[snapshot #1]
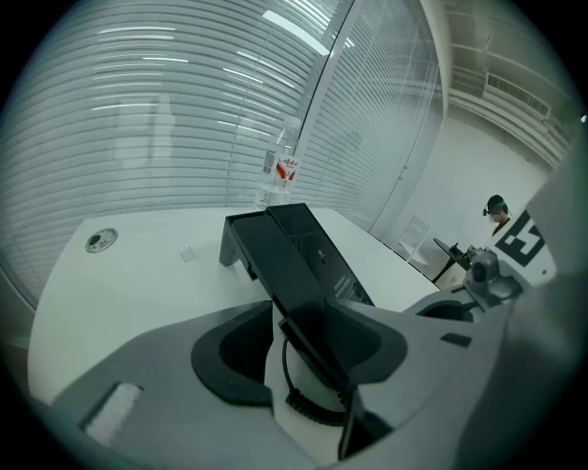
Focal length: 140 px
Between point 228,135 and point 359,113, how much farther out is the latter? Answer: Around 0.146 m, I think.
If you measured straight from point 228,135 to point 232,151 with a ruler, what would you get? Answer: About 0.042 m, straight-line.
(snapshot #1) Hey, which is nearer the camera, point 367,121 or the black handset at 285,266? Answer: The nearer one is the black handset at 285,266.
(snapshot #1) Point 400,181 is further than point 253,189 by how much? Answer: By about 0.606 m.
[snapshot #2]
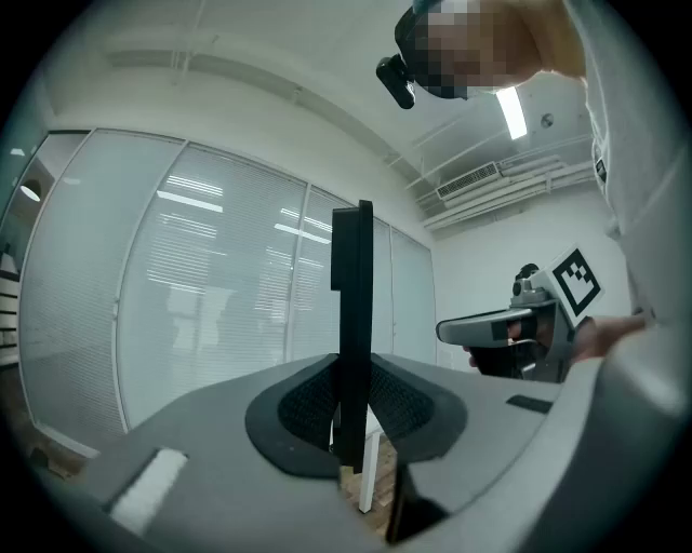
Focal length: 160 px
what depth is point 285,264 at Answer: Somewhere near 1.112 m.
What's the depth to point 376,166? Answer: The camera is 1.998 m from point 376,166.
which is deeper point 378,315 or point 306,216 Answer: Point 378,315 sits farther back.
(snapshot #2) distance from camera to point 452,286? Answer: Approximately 2.214 m.
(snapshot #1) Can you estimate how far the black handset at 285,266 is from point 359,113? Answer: Roughly 0.635 m in a straight line.
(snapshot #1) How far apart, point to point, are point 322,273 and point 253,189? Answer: Close to 0.333 m.
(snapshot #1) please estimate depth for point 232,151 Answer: Close to 0.294 m.
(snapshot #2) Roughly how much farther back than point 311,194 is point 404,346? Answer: Point 404,346 is farther by 0.342 m.
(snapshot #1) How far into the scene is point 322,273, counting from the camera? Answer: Depth: 0.147 m.
